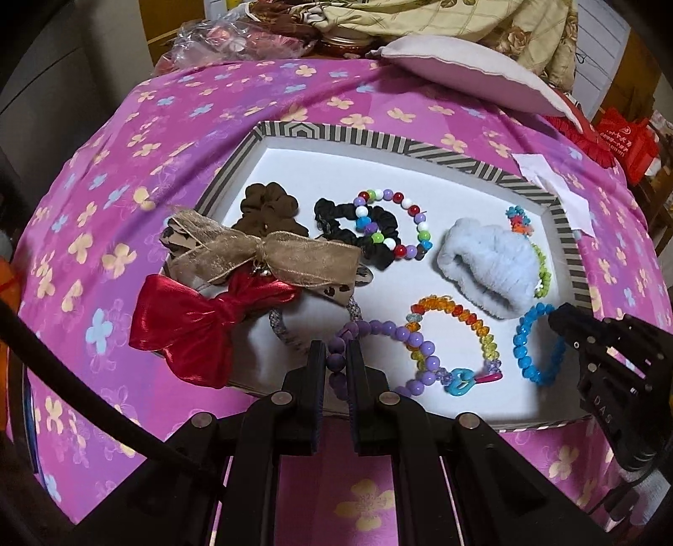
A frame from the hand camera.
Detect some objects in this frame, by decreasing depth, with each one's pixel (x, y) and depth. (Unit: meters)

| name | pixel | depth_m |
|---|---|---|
| white shallow box | [311, 162] | 0.233 |
| multicolored bead bracelet | [520, 222] | 0.206 |
| black scrunchie | [327, 213] | 0.182 |
| brown scrunchie | [267, 209] | 0.177 |
| multicolored bead bracelet | [402, 331] | 0.156 |
| light blue fluffy scrunchie | [496, 268] | 0.148 |
| multicolored bead bracelet | [546, 378] | 0.145 |
| multicolored bead bracelet | [457, 382] | 0.144 |
| beige ribbon bow | [294, 259] | 0.142 |
| red satin bow | [192, 331] | 0.121 |

